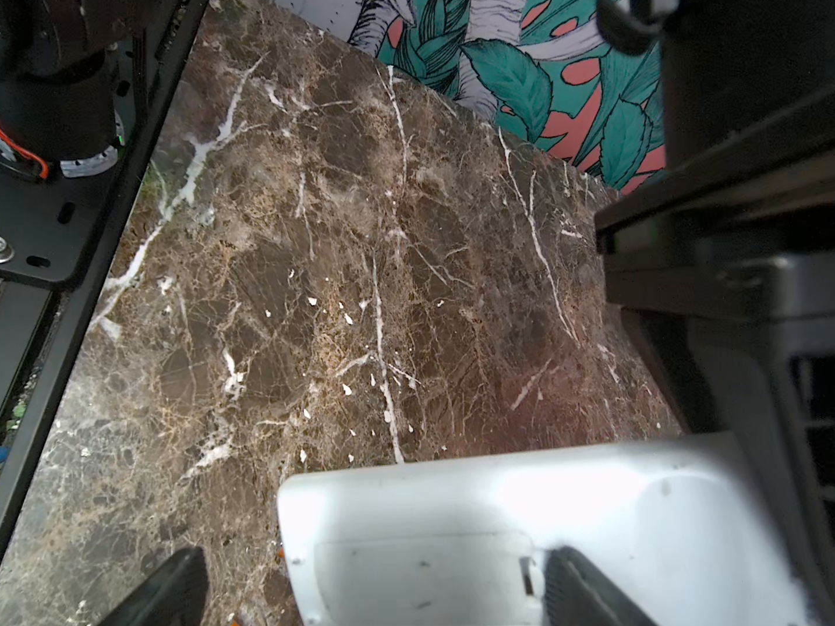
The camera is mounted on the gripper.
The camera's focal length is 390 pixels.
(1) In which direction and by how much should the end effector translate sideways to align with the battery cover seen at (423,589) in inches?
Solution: Roughly 0.6 in to the right.
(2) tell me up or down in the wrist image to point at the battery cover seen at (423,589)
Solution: Shift down, then it points at the battery cover seen at (423,589).
